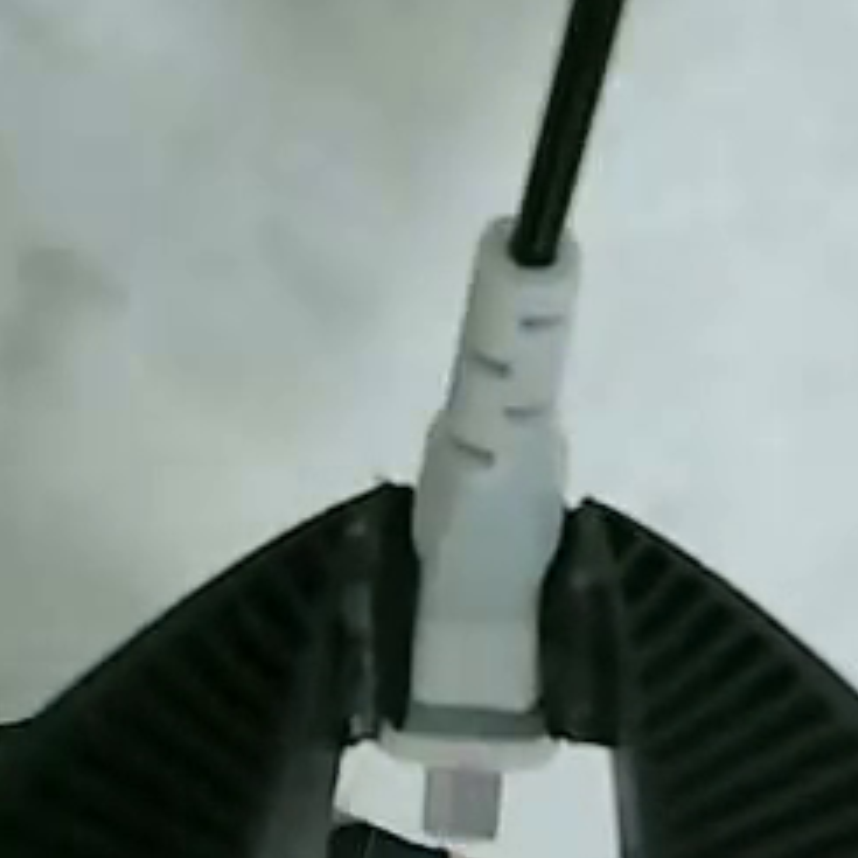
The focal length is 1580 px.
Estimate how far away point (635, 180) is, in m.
0.148
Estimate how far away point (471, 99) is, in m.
0.145
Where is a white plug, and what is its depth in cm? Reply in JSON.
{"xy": [495, 467], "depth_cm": 12.3}
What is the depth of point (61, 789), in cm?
9.5
